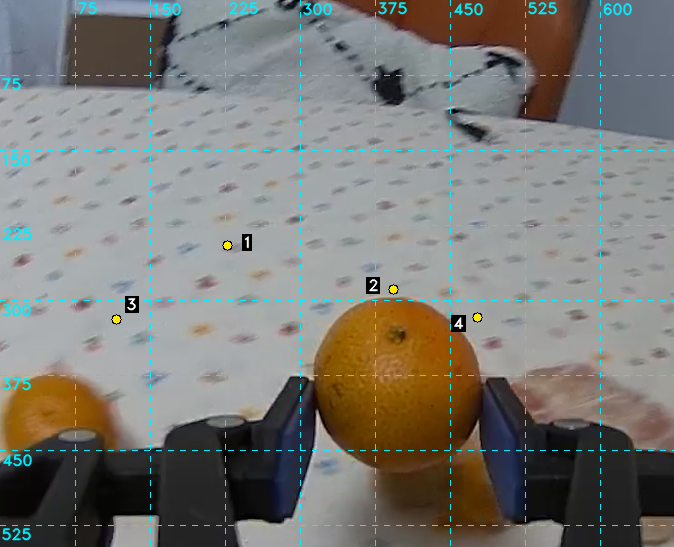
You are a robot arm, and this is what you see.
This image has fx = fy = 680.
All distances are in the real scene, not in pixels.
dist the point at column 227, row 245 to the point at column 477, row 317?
4.8 in
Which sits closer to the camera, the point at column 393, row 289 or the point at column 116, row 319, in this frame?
the point at column 116, row 319
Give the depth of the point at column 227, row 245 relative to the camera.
12.7 in
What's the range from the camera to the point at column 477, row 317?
12.0 in
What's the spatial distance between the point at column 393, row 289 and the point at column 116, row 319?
5.0 in
